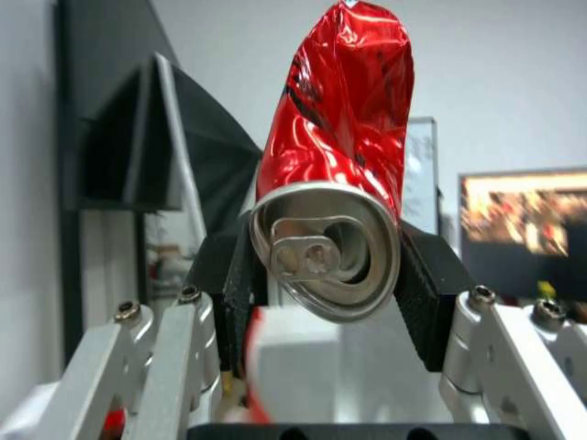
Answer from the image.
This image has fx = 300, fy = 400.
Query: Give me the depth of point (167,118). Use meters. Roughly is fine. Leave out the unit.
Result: 1.23
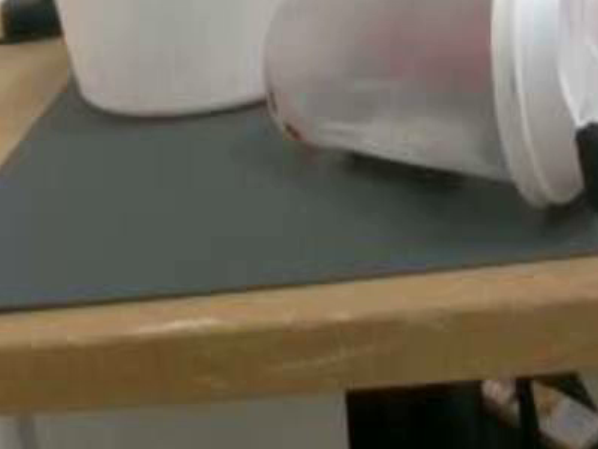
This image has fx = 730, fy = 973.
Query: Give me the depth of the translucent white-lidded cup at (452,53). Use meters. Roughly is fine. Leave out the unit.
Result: 0.27
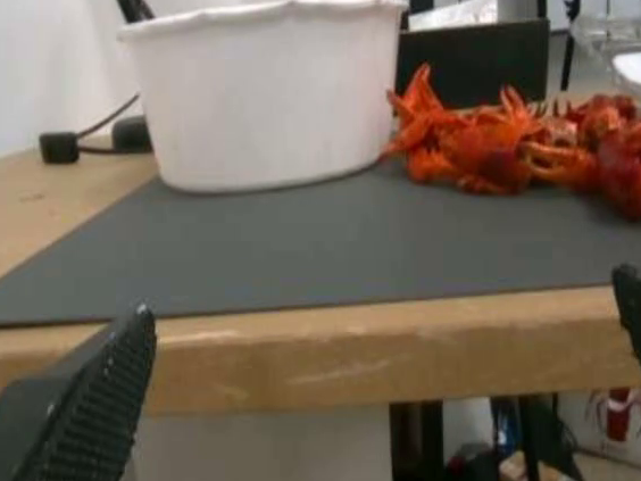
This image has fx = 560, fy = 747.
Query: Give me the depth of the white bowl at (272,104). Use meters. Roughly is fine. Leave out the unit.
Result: 0.35
